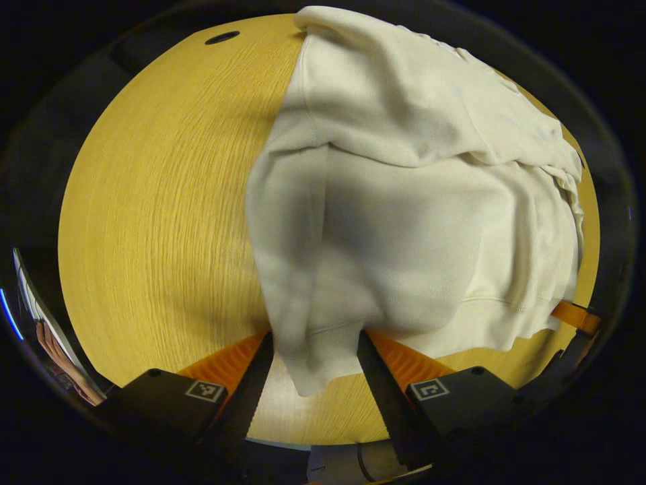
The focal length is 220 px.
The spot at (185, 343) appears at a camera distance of 5.7 inches.
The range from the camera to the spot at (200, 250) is 5.6 inches.
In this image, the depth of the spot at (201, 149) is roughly 5.3 inches.
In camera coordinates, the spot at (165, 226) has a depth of 5.4 inches.
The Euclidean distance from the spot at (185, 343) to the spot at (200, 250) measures 4.1 inches.
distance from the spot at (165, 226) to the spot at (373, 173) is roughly 6.6 inches
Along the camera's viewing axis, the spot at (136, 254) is 5.4 inches out.
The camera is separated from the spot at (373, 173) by 5.9 inches.
